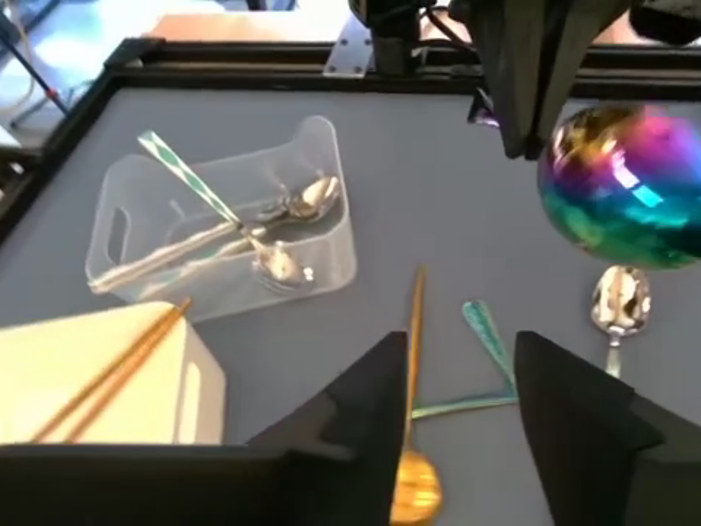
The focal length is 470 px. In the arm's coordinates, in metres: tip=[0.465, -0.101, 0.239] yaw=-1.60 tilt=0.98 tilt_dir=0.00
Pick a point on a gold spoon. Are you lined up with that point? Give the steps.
Gold spoon: at (412, 482)
Spot straight below the gripper: (453, 517)
Gap right in the picture ≈ -0.026 m
Gap up in the picture ≈ 0.019 m
Picture right, in the arm's axes = (cos(yaw), sin(yaw)) = (cos(-1.60), sin(-1.60)) = (-0.029, -1.000)
Picture up, in the arm's axes = (-sin(yaw), cos(yaw)) = (1.000, -0.029)
Move = gap right · picture right + gap up · picture up = -0.026 · (-0.029, -1.000) + 0.019 · (1.000, -0.029) = (0.020, 0.025) m
New position = tip + move = (0.465, -0.101) + (0.020, 0.025) = (0.485, -0.076) m
Distance to move = √(0.020² + 0.025²) = 0.032 m
Lined up (within 0.02 m)? 0.032 ≥ 0.02, so no
